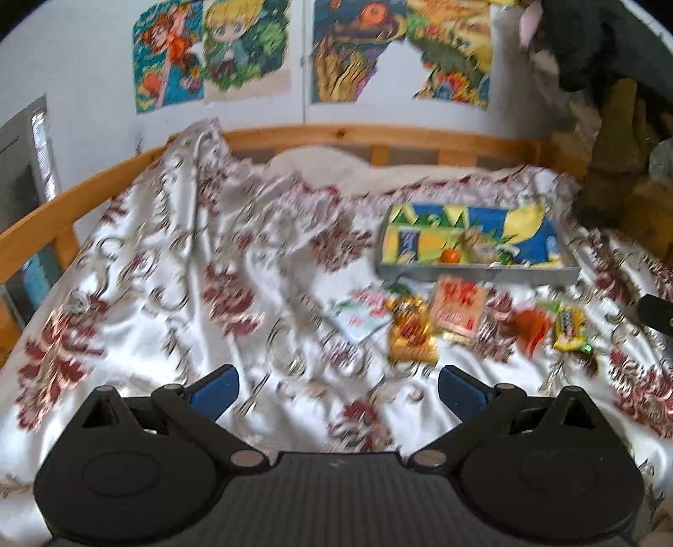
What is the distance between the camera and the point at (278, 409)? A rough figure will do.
approx. 0.27 m

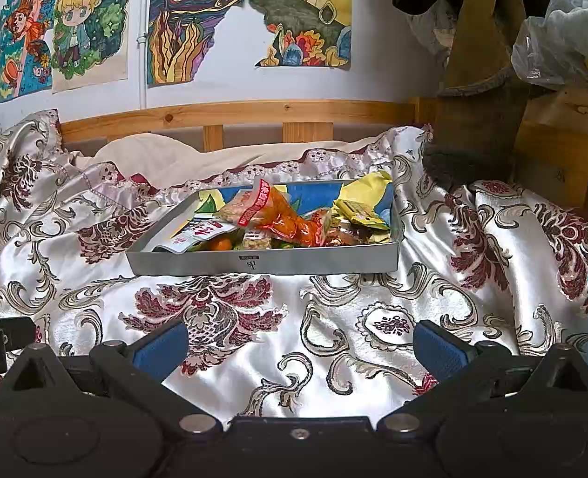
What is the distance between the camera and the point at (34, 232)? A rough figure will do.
approx. 0.43 m

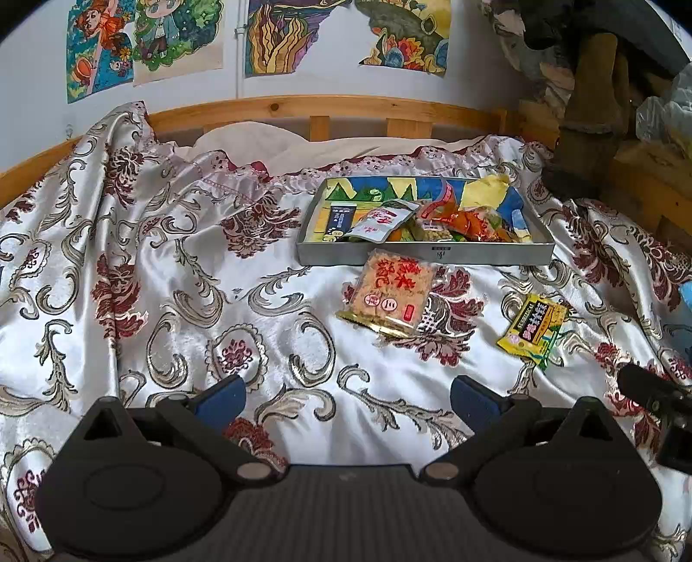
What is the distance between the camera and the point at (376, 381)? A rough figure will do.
approx. 0.27 m

